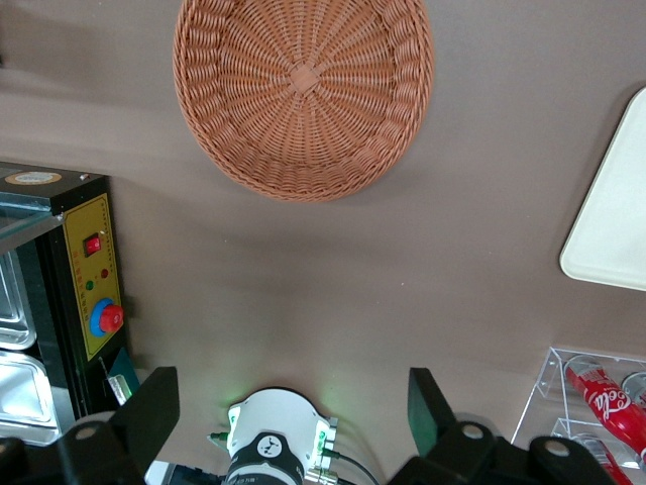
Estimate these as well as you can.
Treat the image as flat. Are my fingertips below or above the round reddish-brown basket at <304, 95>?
below
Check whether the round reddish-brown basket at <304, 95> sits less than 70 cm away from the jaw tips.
yep
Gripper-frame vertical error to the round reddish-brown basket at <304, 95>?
up: 18.6 cm
